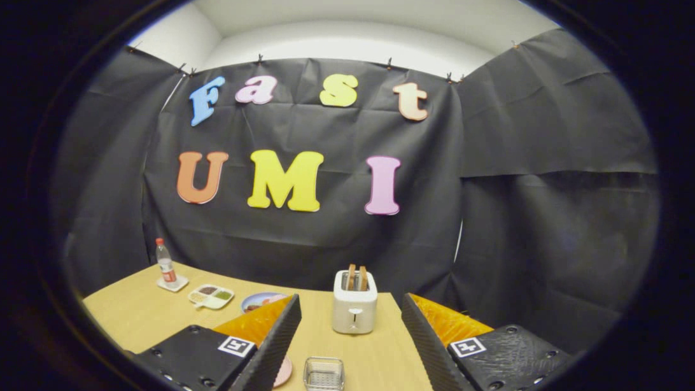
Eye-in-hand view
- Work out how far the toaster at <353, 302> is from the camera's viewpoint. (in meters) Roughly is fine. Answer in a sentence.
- From where the picture was taken, the toaster at <353, 302> is about 0.46 meters away.
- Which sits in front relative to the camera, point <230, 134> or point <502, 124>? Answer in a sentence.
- Measured from the camera, the closer of point <230, 134> and point <502, 124> is point <502, 124>.
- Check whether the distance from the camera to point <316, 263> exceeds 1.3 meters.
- No.
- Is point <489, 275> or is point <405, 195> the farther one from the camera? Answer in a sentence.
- In terms of distance to the camera, between point <489, 275> and point <405, 195> the larger belongs to point <405, 195>.
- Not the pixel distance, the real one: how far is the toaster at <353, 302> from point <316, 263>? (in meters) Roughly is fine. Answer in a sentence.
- The Euclidean distance from the toaster at <353, 302> to point <316, 263> measures 0.47 meters.
